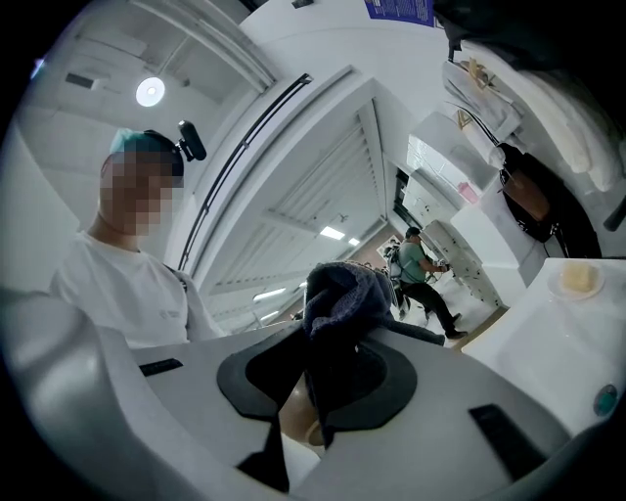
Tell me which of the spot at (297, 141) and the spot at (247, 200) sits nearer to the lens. The spot at (297, 141).
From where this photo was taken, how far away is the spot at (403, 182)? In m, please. 2.88 m.
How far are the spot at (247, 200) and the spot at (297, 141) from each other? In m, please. 0.78 m.
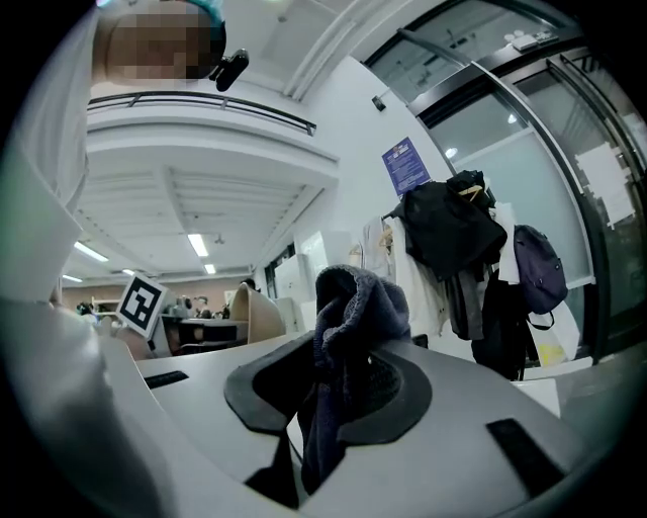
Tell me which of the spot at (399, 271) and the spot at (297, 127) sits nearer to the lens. The spot at (399, 271).
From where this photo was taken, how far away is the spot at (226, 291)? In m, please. 4.30 m.
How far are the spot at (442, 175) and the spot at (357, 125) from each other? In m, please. 1.20 m.
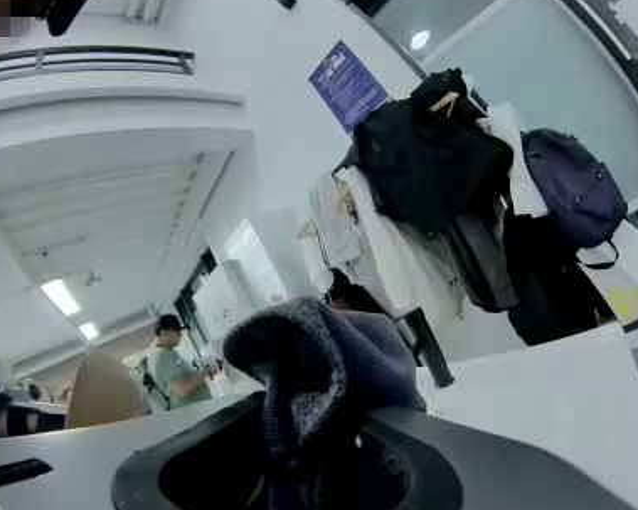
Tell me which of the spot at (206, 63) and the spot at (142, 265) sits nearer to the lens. The spot at (206, 63).
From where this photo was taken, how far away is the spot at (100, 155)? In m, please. 1.18 m.
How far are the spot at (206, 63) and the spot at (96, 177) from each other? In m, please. 1.44 m.
